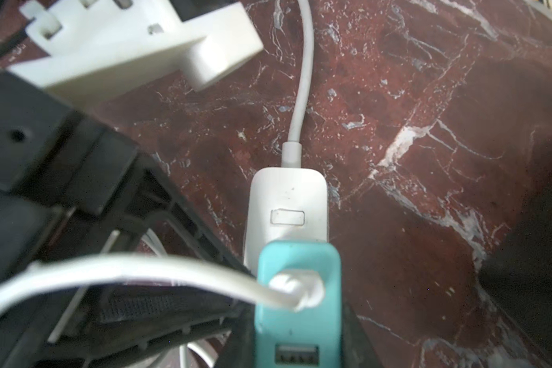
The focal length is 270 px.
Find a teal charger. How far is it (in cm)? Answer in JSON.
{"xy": [297, 345], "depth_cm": 7.5}
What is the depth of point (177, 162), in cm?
16.9
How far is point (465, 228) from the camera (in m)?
0.158
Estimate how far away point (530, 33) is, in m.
0.201
